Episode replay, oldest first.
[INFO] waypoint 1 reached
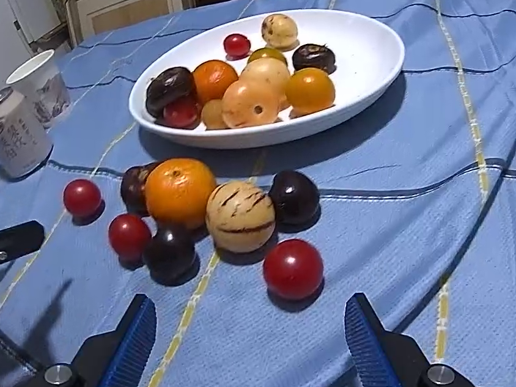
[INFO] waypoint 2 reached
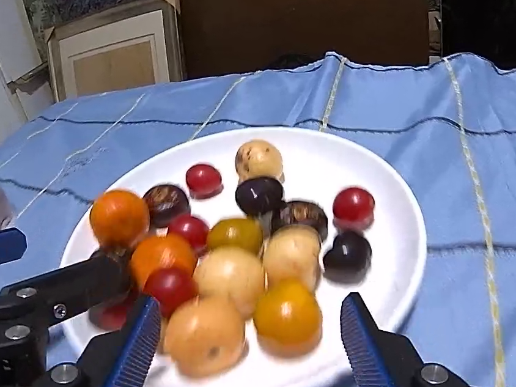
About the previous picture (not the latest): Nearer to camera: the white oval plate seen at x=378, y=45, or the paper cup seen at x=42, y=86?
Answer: The white oval plate.
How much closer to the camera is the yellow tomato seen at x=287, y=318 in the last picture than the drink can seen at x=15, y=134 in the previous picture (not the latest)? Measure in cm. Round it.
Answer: 14 cm.
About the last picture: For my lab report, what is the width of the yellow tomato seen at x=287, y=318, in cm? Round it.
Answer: 4 cm.
